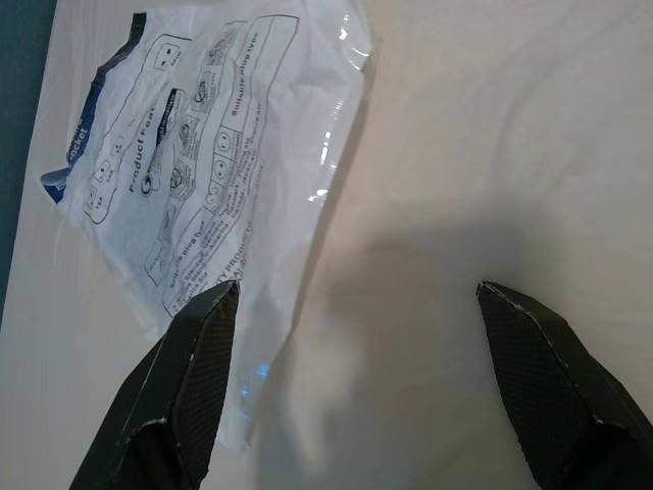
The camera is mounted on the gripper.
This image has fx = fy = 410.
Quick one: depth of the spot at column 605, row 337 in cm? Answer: 8.6
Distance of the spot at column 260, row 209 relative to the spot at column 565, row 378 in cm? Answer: 9.5
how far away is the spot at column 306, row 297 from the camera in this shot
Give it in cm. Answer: 12.9
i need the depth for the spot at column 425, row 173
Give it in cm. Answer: 11.5
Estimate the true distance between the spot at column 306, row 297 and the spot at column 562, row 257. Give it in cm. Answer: 7.1
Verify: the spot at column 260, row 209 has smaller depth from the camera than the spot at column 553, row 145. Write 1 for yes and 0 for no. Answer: 0
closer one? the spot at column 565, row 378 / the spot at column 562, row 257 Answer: spot at column 565, row 378
